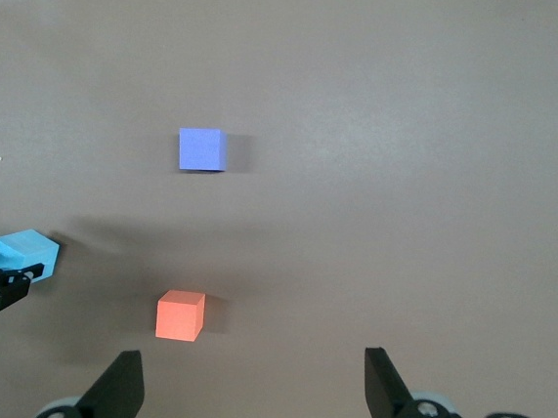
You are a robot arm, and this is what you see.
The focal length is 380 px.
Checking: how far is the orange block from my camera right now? Roughly 582 mm.
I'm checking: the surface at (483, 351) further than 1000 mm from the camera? No.
